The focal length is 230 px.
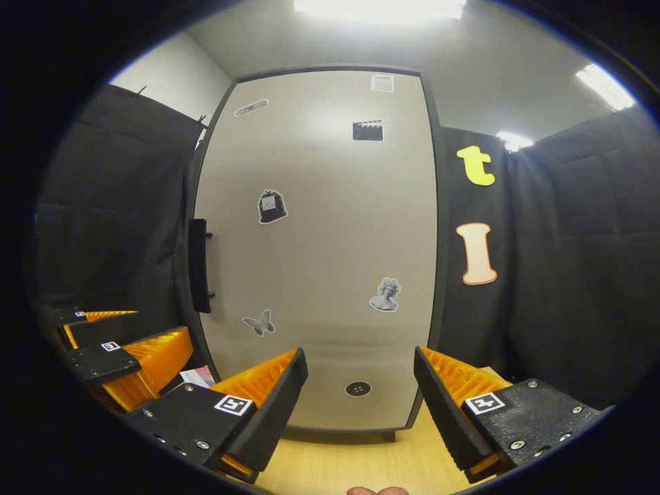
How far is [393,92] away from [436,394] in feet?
1.427

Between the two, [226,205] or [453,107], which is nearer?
[226,205]

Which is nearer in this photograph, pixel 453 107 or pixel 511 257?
pixel 511 257

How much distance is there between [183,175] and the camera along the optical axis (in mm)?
961

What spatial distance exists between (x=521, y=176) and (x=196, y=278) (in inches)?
47.77

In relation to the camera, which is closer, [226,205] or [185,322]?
[226,205]

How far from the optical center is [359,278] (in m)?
0.280

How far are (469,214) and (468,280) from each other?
372 mm

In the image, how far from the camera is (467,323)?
0.823m

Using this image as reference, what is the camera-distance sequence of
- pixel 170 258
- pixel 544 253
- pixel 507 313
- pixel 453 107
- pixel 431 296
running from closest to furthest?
pixel 431 296 → pixel 544 253 → pixel 507 313 → pixel 170 258 → pixel 453 107

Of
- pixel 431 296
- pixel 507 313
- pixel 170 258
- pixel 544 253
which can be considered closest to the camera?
pixel 431 296

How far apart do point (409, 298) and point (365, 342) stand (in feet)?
0.309

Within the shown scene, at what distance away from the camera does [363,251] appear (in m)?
0.279

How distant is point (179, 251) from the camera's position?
33.50 inches

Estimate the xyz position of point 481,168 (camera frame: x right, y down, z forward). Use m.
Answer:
(0.827, -0.516, 0.943)

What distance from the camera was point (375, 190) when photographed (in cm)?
27.6

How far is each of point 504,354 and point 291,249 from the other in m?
0.974

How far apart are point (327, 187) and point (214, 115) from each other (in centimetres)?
29.6

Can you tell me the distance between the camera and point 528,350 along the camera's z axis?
49.4 cm

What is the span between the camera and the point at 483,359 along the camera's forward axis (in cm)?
69.0

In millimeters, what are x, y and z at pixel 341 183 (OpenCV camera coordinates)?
(13, -96, 280)

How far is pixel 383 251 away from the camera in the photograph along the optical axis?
27.6 centimetres

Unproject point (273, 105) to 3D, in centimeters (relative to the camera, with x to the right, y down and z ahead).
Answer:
(-10.6, -27.1, 29.2)
